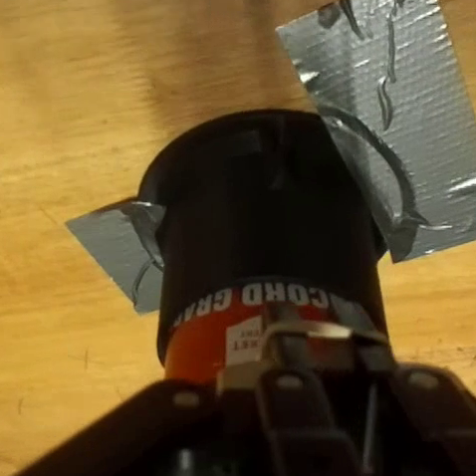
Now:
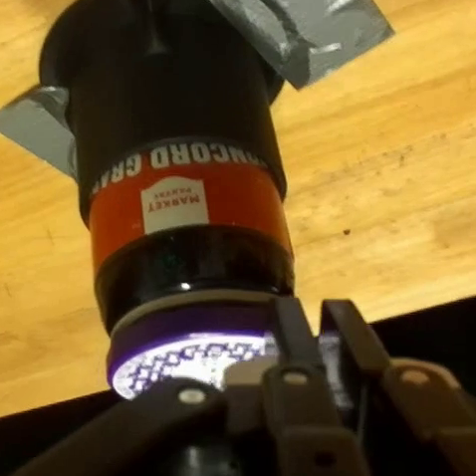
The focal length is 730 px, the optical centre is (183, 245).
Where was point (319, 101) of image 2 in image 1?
[411, 278]
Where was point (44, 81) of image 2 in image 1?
[142, 195]
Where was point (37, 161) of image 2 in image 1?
[103, 276]
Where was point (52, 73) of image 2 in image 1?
[153, 189]
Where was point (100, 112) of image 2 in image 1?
[207, 237]
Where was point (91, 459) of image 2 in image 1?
on the gripper
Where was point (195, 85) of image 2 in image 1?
[316, 232]
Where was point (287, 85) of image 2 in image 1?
[387, 254]
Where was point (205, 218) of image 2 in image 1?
hidden
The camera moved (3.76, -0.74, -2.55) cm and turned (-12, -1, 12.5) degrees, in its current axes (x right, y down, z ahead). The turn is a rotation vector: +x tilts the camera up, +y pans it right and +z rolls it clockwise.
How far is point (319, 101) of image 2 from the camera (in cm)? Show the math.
Match in image 1: (411, 278)
Lens distortion: small
With the camera's turn undone = (411, 278) rotated by (12, 1, -12.5) degrees = (415, 72)
Parallax in x = 415 - 319 = 96 px
Pixels from centre = 415 - 183 = 232 px
Depth = (focal length × move right - pixels from centre × move ahead) / parallax = (730 × 3.76 - 232 × (-2.55)) / 96 = (2744.8 - (-591.6)) / 96 = 3336.4 / 96 = 34.8 cm
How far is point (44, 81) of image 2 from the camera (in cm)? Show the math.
Match in image 1: (142, 195)
Lens distortion: small
With the camera's turn undone = (142, 195) rotated by (12, 1, -12.5) degrees = (126, 47)
Parallax in x = 126 - 44 = 82 px
Pixels from centre = 126 - 183 = -57 px
Depth = (focal length × move right - pixels from centre × move ahead) / parallax = (730 × 3.76 - (-57) × (-2.55)) / 82 = (2744.8 - 145.35) / 82 = 2599.45 / 82 = 31.7 cm
